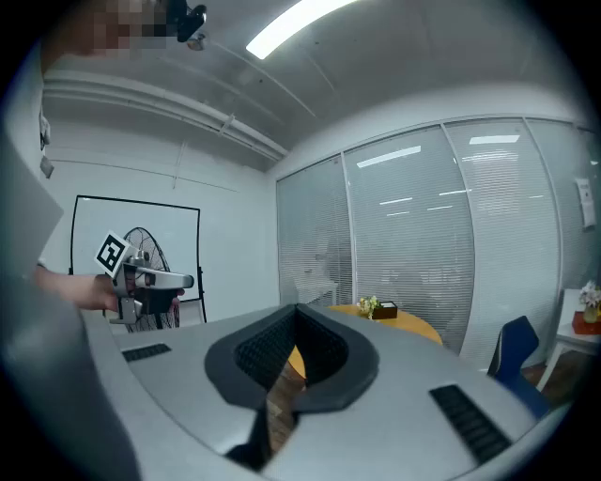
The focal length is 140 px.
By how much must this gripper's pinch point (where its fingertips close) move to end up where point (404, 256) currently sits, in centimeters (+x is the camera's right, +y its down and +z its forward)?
(93.8, 11.3, 98.4)

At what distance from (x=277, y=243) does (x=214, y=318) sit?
1323mm

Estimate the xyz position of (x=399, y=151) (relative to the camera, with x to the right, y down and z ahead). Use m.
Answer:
(0.982, -0.843, 1.099)

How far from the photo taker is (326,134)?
1.627 m

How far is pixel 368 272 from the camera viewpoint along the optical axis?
1288mm

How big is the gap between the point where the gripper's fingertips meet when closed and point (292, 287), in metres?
1.904

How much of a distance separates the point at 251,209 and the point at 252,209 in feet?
0.082

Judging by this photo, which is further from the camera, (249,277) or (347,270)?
(249,277)

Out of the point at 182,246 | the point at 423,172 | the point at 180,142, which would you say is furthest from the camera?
the point at 180,142

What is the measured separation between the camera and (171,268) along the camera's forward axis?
1.039 meters

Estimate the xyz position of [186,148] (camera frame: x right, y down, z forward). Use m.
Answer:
(-1.457, -1.139, 1.357)

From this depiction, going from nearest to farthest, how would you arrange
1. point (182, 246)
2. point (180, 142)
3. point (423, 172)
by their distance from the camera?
point (423, 172) < point (182, 246) < point (180, 142)

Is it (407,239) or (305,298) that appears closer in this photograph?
(407,239)

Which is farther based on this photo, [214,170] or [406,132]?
[214,170]

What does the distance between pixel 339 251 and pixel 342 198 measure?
57.8cm

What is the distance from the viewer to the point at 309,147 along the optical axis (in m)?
1.791

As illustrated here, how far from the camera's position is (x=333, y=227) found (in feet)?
5.091

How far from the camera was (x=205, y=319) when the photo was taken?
1.192m

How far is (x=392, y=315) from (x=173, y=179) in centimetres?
256.3

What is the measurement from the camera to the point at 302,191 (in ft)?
6.033

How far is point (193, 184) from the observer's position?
1.455m

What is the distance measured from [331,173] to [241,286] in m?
1.864

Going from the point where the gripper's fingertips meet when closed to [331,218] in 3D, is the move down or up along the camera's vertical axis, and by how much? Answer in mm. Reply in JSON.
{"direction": "up", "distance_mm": 267}

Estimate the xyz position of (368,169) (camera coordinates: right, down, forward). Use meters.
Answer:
(0.715, -0.704, 1.306)

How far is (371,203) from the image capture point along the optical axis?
4.245 ft

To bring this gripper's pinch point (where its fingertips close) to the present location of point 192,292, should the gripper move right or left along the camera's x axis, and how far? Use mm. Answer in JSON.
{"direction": "left", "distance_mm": 1063}

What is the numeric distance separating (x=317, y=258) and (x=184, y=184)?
1.849 metres
